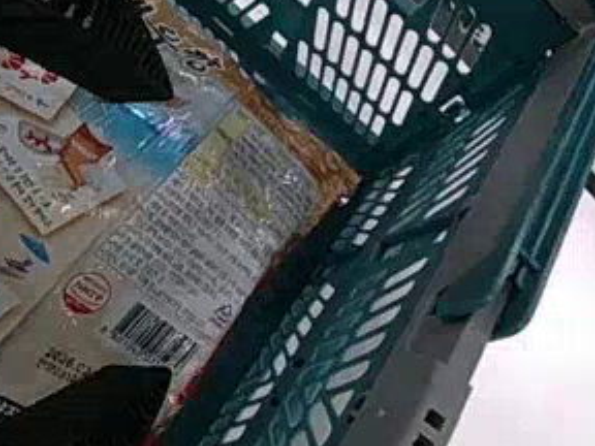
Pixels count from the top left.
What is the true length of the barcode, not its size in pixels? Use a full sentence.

Measured along its longest side, the barcode is about 0.028 m.

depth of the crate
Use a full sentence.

From the look of it, the crate is 0.193 m from the camera.

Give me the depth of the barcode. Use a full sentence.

Looking through the camera, the barcode is about 0.165 m away.

